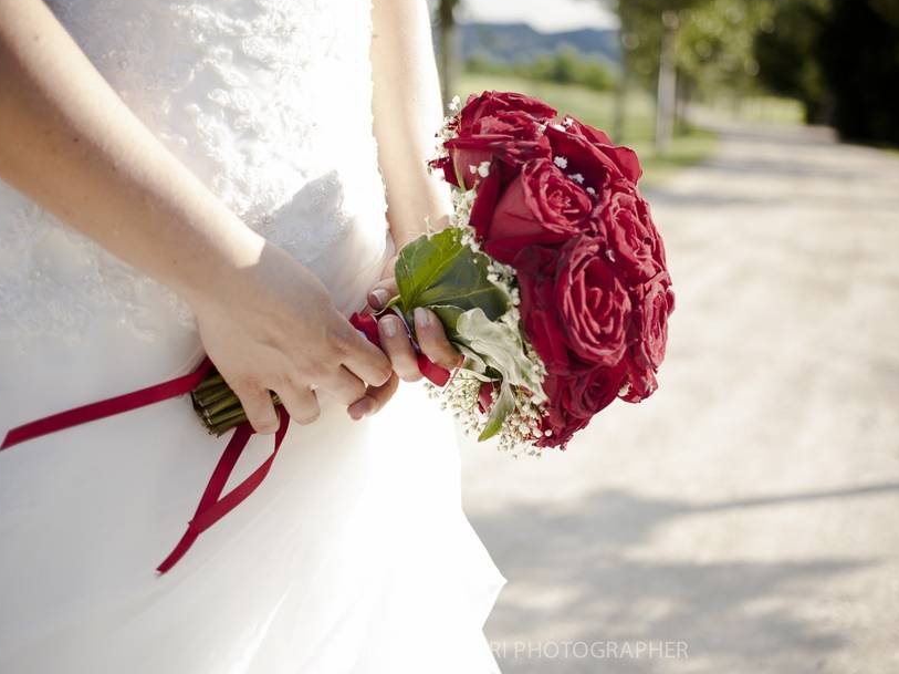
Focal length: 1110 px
- the bouquet of red roses, width
Use centimeters.
- Around 22.0 cm, I'd say.
- Need depth of the bouquet of red roses from the camera. Use centimeters.
- Roughly 68.9 cm.
